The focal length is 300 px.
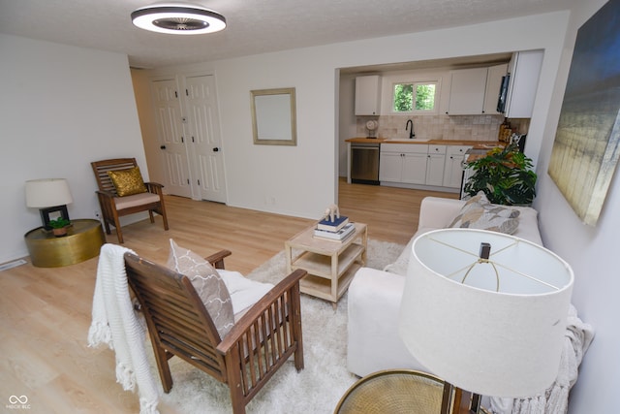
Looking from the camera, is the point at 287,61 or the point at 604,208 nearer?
the point at 604,208

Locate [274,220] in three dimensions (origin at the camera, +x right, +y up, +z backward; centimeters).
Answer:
(-51, -20, -430)

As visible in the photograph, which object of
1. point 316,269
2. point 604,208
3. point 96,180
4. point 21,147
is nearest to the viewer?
point 604,208

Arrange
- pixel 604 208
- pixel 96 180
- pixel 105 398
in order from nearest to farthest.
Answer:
1. pixel 604 208
2. pixel 105 398
3. pixel 96 180

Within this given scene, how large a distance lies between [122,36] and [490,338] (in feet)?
12.6

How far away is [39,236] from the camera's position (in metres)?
3.00

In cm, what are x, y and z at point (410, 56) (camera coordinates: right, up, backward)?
(109, 163, -321)

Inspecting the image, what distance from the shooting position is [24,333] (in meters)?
2.09

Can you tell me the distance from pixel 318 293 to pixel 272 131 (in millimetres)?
2790

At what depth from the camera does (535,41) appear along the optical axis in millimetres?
2645

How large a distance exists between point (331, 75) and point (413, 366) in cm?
331

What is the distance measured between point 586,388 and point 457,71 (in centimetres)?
533

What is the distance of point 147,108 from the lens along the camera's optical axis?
5449 mm

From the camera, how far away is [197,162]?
17.0ft

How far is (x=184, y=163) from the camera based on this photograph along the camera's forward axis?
5344mm

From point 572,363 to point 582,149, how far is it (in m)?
0.89

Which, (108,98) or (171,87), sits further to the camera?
(171,87)

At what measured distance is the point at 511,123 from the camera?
4.77m

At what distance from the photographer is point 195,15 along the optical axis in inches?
80.9

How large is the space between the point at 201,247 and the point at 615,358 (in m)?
3.33

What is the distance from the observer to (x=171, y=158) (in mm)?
5480

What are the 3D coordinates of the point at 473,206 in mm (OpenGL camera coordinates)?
(1165, 7, -2107)

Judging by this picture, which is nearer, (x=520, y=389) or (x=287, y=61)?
(x=520, y=389)
